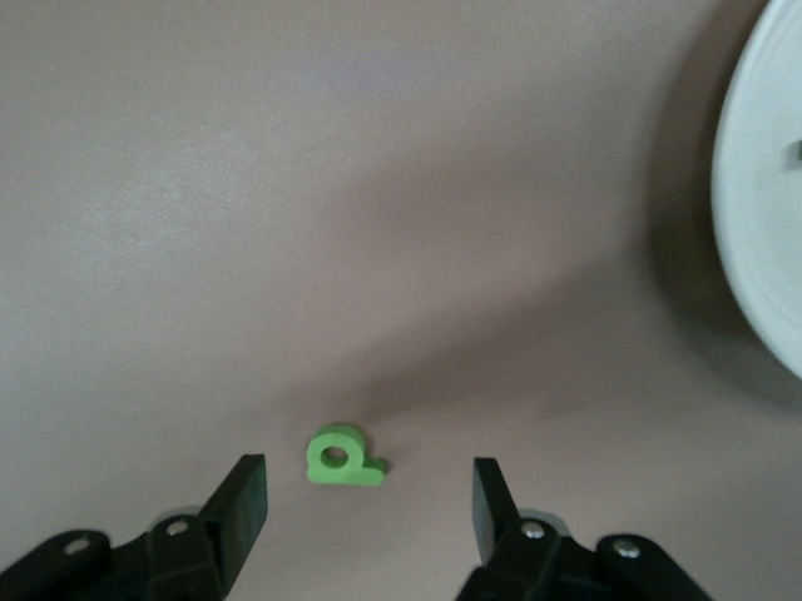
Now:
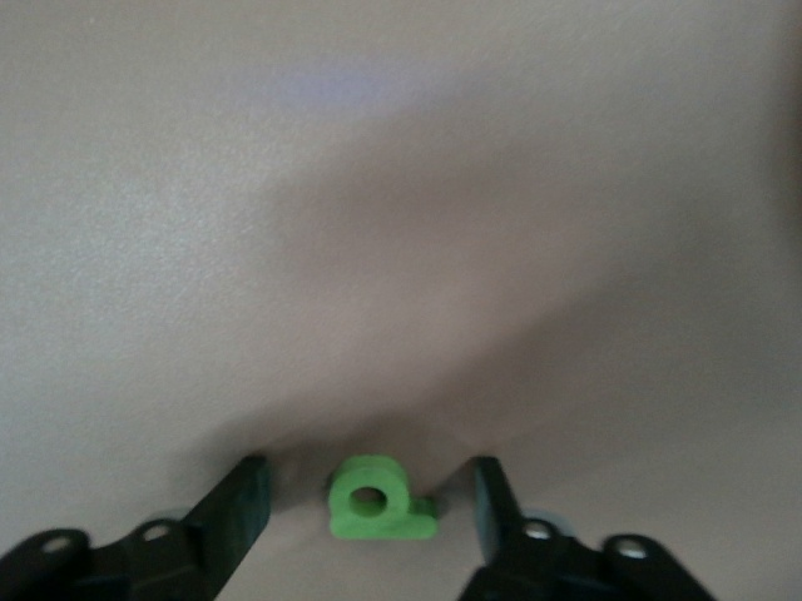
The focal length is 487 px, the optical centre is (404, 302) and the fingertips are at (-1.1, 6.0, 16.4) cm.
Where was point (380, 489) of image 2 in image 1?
[344, 449]
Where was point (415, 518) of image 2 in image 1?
[367, 471]
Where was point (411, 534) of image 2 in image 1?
[364, 482]
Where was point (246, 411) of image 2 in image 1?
[247, 390]
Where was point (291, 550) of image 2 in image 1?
[278, 489]
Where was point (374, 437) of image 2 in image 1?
[341, 411]
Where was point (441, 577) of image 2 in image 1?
[387, 515]
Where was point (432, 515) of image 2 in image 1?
[381, 469]
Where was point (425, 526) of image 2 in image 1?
[374, 477]
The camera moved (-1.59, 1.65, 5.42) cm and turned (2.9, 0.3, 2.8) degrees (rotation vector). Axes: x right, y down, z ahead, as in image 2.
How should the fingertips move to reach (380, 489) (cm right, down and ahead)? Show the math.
In image 1: (344, 449)
Lens distortion: small
Without the rotation = (344, 449) rotated by (-2.9, -0.3, -2.8) degrees = (348, 479)
Disparity in x = 348 - 380 = -32 px
Pixels from centre = 348 - 404 = -56 px
Depth = (focal length * move right - pixels from centre * move ahead) / disparity = (487 * (-1.59) - (-56) * 5.42) / (-32) = (-774.33 - (-303.52)) / (-32) = -470.81 / (-32) = 14.7 cm
Right of the camera = (x - centre x) * depth / focal length = (380 - 404) * 14.7 / 487 = -0.7 cm
Down from the camera = (y - centre y) * depth / focal length = (489 - 302) * 14.7 / 487 = 5.6 cm
Offset = (right, down, depth) - fingertips = (-0.7, 5.6, 14.7) - (-1.1, 6.0, 16.4) = (0.4, -0.4, -1.7) cm
Between the fingers? yes
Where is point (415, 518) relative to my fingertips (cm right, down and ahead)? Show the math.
In image 1: (367, 471)
Lens distortion: small
Without the rotation = (367, 471) rotated by (-2.9, -0.3, -2.8) degrees = (373, 501)
Disparity in x = 373 - 415 = -42 px
Pixels from centre = 373 - 404 = -31 px
Depth = (focal length * move right - pixels from centre * move ahead) / disparity = (487 * (-1.59) - (-31) * 5.42) / (-42) = (-774.33 - (-168.02)) / (-42) = -606.31 / (-42) = 14.4 cm
Right of the camera = (x - centre x) * depth / focal length = (415 - 404) * 14.4 / 487 = 0.3 cm
Down from the camera = (y - centre y) * depth / focal length = (518 - 302) * 14.4 / 487 = 6.4 cm
Offset = (right, down, depth) - fingertips = (0.3, 6.4, 14.4) - (-1.1, 6.0, 16.4) = (1.4, 0.4, -2.0) cm
Between the fingers? yes
